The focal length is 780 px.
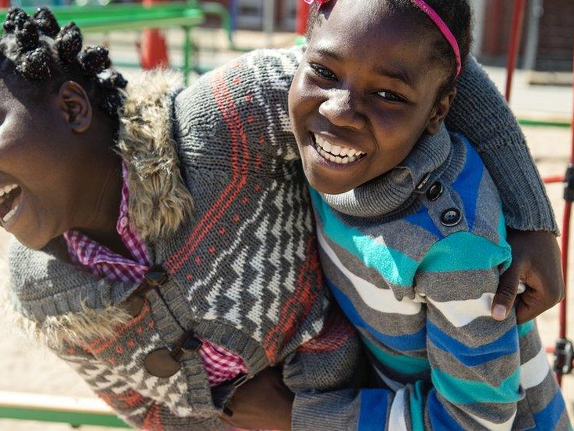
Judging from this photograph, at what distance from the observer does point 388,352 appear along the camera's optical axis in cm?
139

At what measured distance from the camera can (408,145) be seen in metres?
1.18

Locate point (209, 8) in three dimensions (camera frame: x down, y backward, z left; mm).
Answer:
(-1439, -5433, 536)

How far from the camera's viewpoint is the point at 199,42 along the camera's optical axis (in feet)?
39.4

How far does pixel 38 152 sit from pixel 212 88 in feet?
0.99

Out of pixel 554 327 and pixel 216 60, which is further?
pixel 216 60

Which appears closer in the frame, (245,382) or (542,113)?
(245,382)

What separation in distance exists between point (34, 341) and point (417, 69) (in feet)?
2.63

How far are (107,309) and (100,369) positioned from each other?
0.18 metres

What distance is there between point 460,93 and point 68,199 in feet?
2.26

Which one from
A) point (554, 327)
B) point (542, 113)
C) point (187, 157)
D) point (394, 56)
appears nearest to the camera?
point (394, 56)

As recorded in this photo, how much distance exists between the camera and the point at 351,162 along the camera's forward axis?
1166 mm

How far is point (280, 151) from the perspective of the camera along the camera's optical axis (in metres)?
1.31

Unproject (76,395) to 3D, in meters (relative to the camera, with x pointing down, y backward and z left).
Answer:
(0.69, -3.00, 0.80)

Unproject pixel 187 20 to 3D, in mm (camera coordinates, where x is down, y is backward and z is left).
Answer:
(-1097, -4395, 557)

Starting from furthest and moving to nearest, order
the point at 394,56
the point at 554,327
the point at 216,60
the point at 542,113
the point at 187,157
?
the point at 216,60 > the point at 542,113 > the point at 554,327 > the point at 187,157 > the point at 394,56

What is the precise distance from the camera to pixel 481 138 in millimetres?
1346

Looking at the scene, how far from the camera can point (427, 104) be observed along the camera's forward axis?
1174mm

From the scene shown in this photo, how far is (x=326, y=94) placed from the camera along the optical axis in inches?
45.3

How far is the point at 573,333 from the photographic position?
3.42 metres

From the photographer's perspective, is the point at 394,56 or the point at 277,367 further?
the point at 277,367

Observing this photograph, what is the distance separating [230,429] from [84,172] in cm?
60

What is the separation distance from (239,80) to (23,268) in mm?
497
